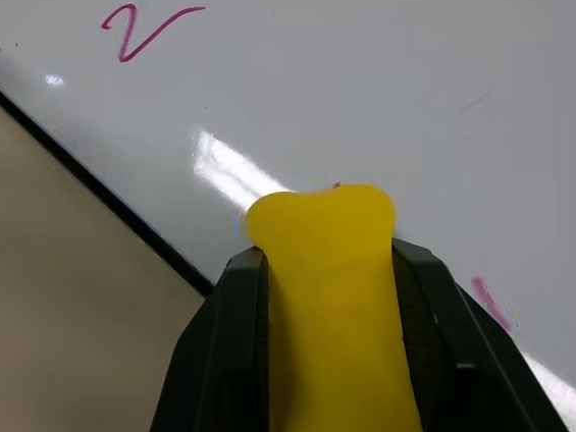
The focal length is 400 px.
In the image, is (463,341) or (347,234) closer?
(463,341)

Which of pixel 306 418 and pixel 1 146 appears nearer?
pixel 306 418

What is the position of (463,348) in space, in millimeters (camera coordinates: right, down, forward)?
(28, 21, 63)

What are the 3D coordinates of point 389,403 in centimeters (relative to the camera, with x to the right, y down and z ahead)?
(2.0, 3.7, 7.8)

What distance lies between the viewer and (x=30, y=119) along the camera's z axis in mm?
174

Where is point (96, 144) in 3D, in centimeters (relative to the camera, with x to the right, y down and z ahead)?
(-7.8, -2.9, 16.4)

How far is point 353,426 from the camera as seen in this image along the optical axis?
77 millimetres

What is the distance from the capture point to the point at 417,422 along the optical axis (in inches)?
2.95

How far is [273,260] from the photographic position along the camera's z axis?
9.5 cm

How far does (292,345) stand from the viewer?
0.279 feet

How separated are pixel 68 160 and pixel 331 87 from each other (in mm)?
111

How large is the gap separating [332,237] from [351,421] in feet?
0.128

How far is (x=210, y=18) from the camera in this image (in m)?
0.169

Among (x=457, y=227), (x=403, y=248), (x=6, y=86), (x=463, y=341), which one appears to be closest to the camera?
(x=463, y=341)

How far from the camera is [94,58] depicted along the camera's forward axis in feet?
0.573

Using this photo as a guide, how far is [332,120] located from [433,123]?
3.6cm

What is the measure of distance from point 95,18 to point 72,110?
0.045 m

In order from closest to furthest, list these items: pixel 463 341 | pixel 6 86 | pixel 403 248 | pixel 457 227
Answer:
pixel 463 341 → pixel 403 248 → pixel 457 227 → pixel 6 86

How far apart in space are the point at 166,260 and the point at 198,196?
26mm

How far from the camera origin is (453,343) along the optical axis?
6.3cm

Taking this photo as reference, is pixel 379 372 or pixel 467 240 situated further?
pixel 467 240

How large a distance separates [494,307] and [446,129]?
63 mm

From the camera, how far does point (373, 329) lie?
0.277ft
